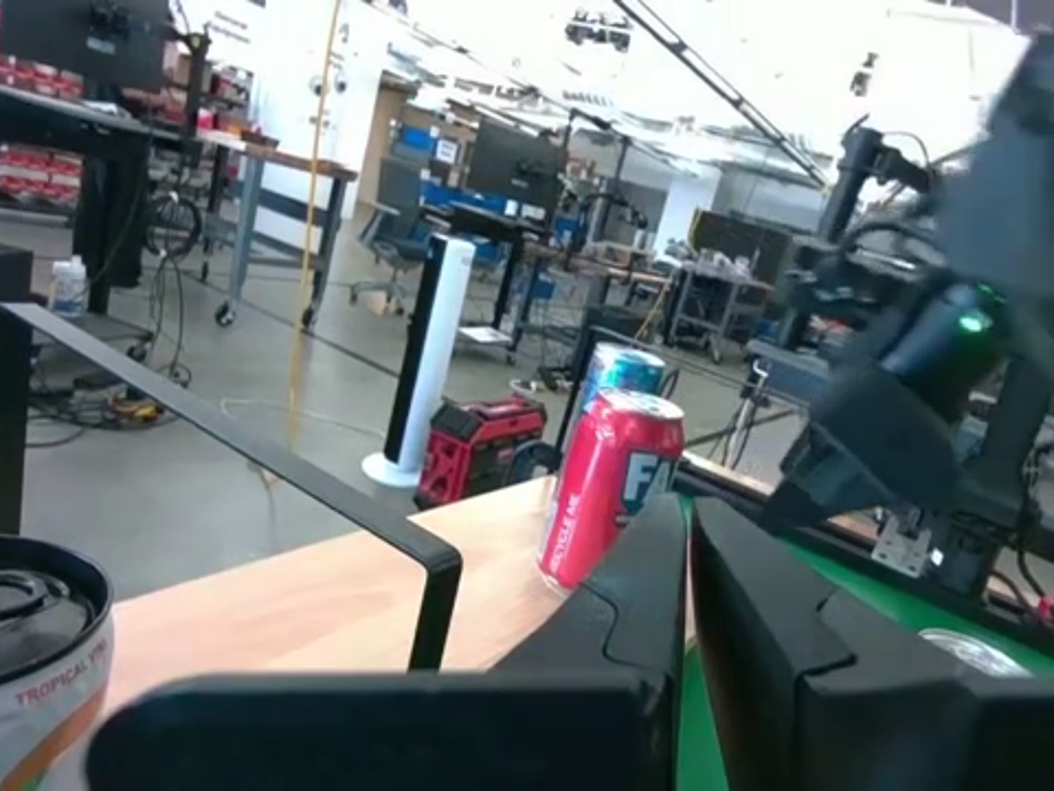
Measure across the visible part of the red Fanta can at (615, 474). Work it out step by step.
Real size ≈ 12.5 cm
Edge pixels: (570, 587), (647, 395)
Apparent size = √((647 − 570)² + (587 − 395)²) = 207 px
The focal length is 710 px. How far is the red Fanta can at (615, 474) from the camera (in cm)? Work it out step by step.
Distance from the camera = focal length × real size / apparent size = 710 × 12.5 / 207 = 42.9 cm
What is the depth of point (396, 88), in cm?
471.7
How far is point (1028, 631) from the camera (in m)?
0.662
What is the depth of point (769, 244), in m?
4.660
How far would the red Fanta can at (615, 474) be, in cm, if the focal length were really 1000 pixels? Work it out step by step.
Distance from the camera = focal length × real size / apparent size = 1000 × 12.5 / 207 = 60.4 cm
